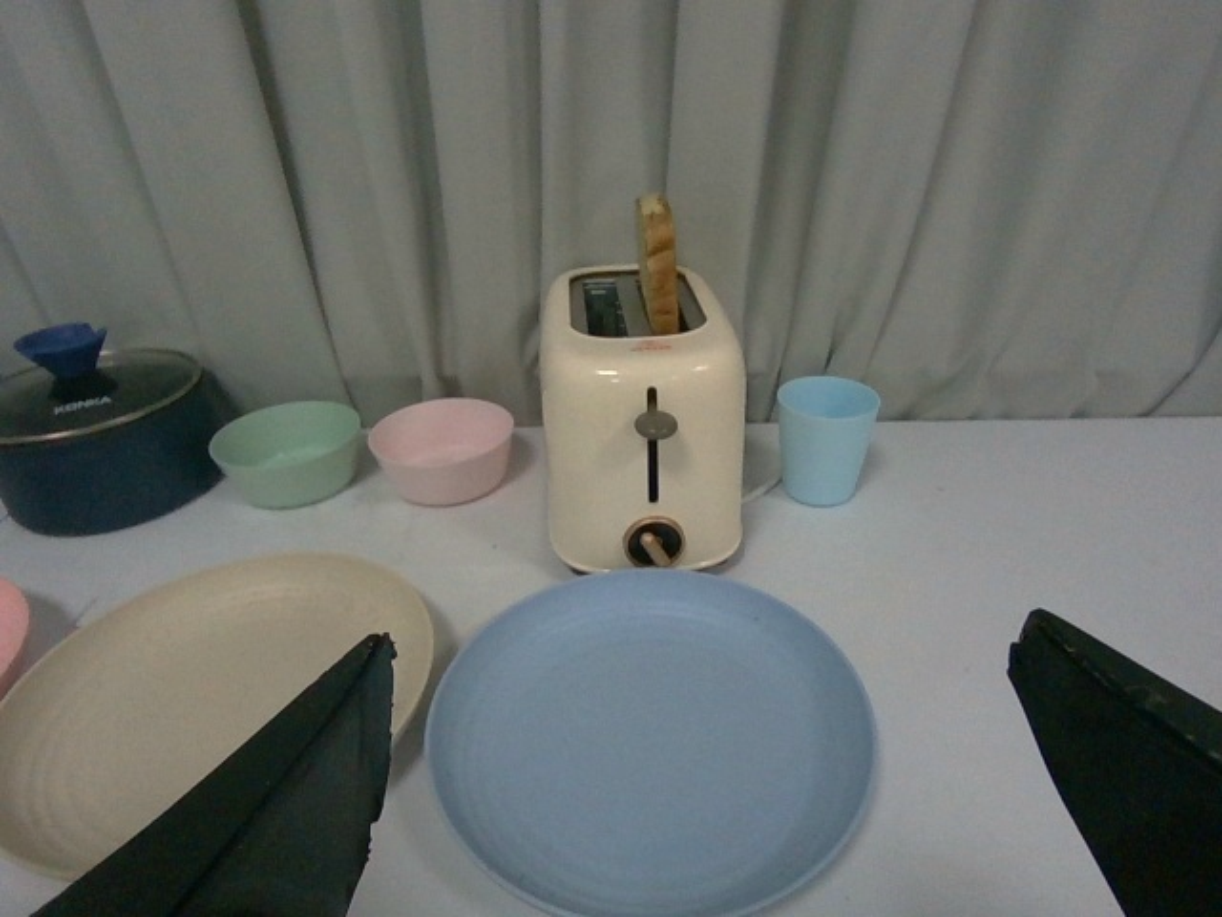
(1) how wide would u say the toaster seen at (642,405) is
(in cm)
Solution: 12.6 cm
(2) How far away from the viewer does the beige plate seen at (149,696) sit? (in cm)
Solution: 43.3 cm
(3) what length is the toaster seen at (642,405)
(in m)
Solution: 0.189 m
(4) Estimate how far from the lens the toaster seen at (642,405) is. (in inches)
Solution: 17.7 in
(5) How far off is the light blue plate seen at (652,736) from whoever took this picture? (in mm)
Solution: 404 mm
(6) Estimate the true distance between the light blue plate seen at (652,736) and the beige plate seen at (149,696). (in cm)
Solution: 28.9 cm
